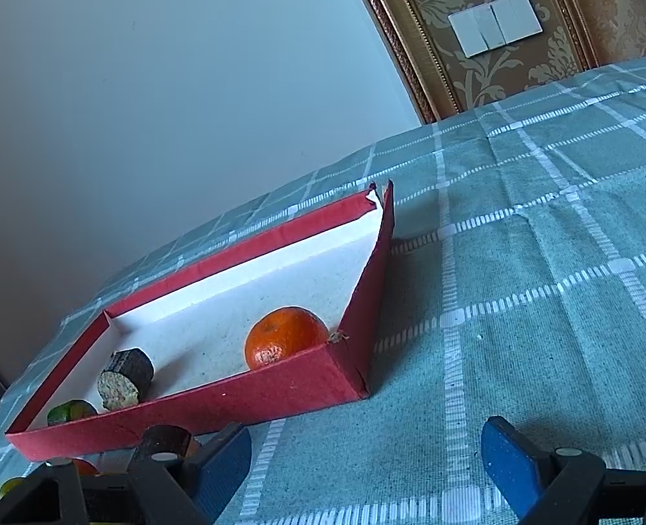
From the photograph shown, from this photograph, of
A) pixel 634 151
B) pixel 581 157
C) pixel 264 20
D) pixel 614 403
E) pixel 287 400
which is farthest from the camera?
pixel 264 20

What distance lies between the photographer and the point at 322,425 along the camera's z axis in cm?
21.2

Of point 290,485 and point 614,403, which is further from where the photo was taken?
point 290,485

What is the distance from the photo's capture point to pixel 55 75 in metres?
0.881

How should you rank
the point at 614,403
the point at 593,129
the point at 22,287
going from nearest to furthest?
the point at 614,403 → the point at 593,129 → the point at 22,287

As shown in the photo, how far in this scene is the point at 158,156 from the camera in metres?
0.947

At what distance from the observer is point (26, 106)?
897 millimetres

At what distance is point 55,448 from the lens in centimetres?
30.0

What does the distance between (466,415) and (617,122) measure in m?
0.337

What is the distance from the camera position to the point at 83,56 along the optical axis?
87.1 cm

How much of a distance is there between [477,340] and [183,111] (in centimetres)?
86.4

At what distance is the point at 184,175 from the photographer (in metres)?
0.963

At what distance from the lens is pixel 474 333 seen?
21.2 cm

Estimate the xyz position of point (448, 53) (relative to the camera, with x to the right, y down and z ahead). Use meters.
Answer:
(0.224, -0.398, 0.826)

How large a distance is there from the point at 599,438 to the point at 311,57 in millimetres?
889

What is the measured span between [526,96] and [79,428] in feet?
2.002

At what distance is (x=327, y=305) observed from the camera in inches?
12.30

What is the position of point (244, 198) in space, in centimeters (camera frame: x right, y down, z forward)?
(-16.3, -13.2, 98.3)

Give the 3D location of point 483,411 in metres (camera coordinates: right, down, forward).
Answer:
(0.061, 0.056, 0.170)

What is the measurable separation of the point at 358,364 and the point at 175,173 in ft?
2.773

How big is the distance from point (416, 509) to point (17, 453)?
41.3 cm

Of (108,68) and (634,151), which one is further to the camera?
(108,68)
